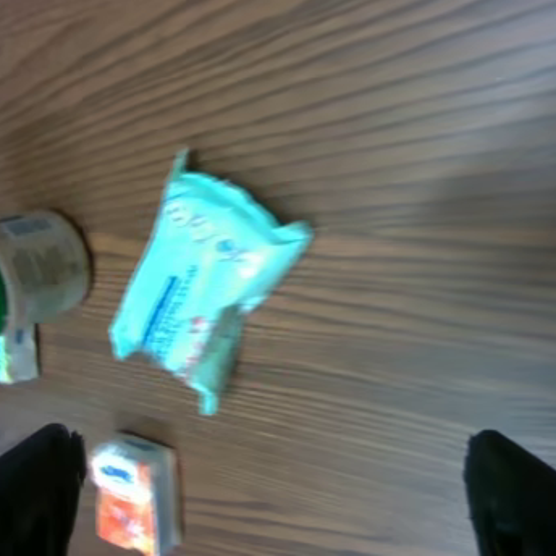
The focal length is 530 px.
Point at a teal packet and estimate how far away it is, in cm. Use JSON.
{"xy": [222, 251], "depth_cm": 24.7}
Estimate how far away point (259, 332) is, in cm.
28.0
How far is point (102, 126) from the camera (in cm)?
29.7
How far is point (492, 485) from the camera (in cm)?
8.5
